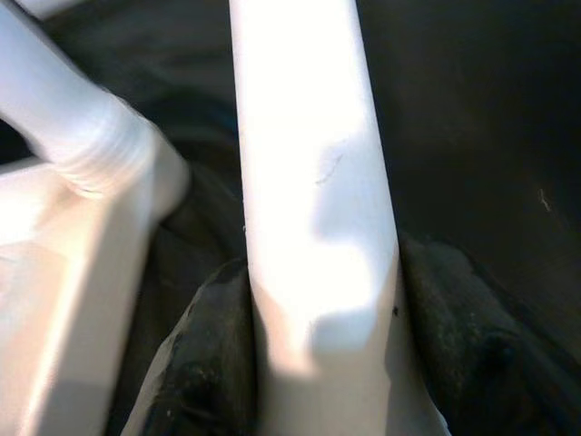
Depth-wise, the point at (x=347, y=94) exceeds the point at (x=434, y=334) by 0.025 meters.
In camera coordinates, the point at (x=358, y=171) has a depth of 0.086 meters.
The distance between the lens and the point at (x=54, y=406) is 0.136 meters.
Relative to the camera, the point at (x=205, y=229) sits at a depth of 0.196 meters.
As the crow flies, the point at (x=347, y=94) to the point at (x=358, y=171) is 0.022 meters.
